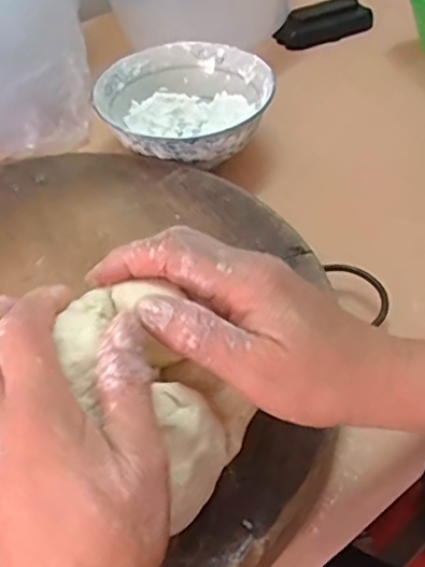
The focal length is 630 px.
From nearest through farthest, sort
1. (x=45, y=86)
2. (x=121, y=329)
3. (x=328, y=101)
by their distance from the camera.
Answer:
(x=121, y=329) < (x=45, y=86) < (x=328, y=101)

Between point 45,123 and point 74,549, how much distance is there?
1.412 feet

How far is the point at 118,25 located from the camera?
2.271ft

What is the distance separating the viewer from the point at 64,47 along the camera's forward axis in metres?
0.565

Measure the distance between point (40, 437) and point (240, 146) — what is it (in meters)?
0.346

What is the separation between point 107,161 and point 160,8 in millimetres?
276

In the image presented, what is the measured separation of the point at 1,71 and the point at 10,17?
43mm

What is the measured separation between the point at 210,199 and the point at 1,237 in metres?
0.149

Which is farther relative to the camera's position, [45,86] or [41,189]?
[45,86]

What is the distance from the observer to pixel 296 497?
30.8 cm

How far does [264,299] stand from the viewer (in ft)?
0.830

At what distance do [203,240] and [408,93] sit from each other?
1.275 ft

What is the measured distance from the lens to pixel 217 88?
0.579 metres

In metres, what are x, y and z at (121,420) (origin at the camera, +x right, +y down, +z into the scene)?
(-0.033, 0.049, 0.224)

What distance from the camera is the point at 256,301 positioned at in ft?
0.832

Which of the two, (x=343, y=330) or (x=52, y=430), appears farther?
(x=343, y=330)

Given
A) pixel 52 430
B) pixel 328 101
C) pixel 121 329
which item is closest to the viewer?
pixel 52 430

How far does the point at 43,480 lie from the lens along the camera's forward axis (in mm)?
209

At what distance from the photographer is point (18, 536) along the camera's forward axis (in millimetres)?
214

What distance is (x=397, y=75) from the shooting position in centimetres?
59.6

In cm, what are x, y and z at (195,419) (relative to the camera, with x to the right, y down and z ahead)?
(-0.7, 5.6, 25.7)

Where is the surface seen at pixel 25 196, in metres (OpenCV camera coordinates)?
(-0.139, -0.064, 0.473)

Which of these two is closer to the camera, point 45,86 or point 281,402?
point 281,402
